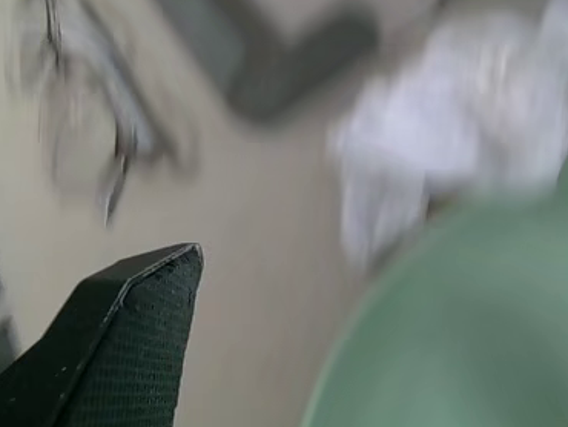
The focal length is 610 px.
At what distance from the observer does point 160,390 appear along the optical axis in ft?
0.276

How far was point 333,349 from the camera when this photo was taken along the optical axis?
0.172 m

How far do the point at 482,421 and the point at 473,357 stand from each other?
17 millimetres

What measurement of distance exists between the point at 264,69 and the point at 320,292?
7.6cm

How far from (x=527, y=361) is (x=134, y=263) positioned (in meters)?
0.109

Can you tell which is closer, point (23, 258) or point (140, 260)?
point (140, 260)

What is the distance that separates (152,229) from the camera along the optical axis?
8.78 inches

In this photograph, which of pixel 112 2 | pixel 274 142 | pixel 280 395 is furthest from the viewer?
pixel 112 2

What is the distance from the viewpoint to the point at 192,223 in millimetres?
218

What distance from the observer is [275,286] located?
0.192 metres

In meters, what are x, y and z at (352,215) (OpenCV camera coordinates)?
(0.022, 0.001, 0.194)

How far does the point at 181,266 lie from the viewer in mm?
96

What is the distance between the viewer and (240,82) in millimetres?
202

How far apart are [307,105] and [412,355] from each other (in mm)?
103

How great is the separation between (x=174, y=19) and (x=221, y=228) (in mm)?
78

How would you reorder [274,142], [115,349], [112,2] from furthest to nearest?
[112,2] → [274,142] → [115,349]

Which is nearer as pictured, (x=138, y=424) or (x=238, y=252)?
(x=138, y=424)

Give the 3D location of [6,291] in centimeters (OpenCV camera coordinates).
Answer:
(-10.0, 2.8, 23.0)

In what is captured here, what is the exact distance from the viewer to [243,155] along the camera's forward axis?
8.82 inches

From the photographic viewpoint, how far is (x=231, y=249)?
0.207m

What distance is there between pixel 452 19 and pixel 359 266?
102mm

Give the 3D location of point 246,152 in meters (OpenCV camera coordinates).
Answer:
(-0.013, -0.022, 0.224)

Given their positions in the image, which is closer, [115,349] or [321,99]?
[115,349]
